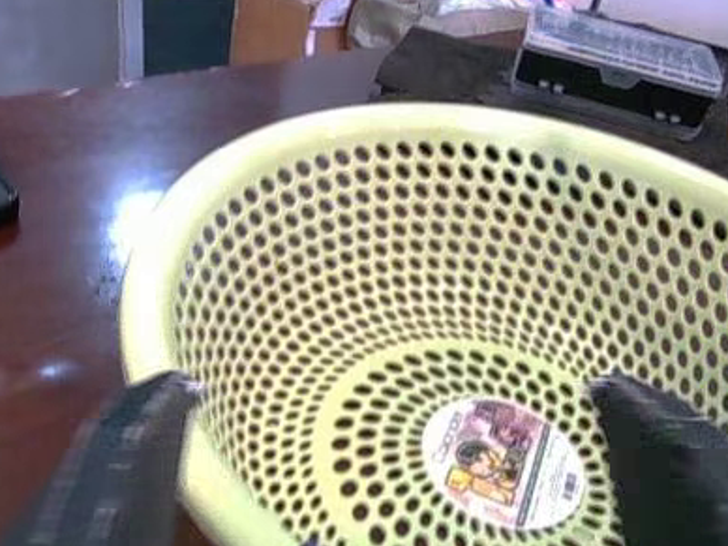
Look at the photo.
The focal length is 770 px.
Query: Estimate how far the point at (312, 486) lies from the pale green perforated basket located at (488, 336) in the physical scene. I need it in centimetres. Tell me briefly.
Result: Looks like 12.9cm.
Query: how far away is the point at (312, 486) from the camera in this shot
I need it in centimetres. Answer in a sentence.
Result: The camera is 30.5cm from the point at (312, 486).
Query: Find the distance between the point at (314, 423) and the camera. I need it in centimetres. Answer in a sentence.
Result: It's 32.7cm away.
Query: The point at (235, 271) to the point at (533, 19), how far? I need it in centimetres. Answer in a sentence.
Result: I'd say 41.1cm.
